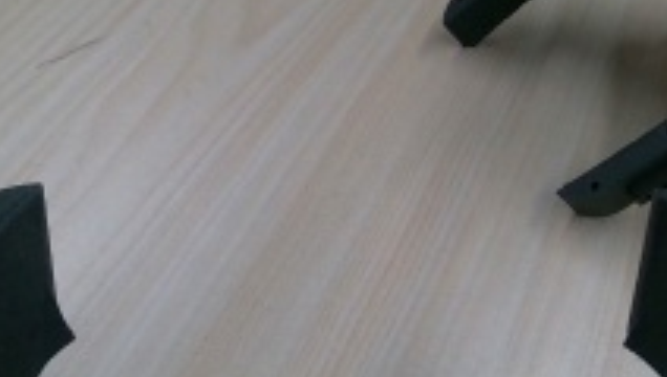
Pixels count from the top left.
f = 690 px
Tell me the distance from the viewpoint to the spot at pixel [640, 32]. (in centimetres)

approximately 31.4 cm

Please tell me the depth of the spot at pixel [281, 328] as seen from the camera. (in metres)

approximately 0.204 m

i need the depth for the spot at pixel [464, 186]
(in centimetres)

approximately 24.7 cm

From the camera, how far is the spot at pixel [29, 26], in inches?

approximately 10.6 in

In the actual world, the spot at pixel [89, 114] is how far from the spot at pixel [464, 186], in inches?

approximately 5.4 in

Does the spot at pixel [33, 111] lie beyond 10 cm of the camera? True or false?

true

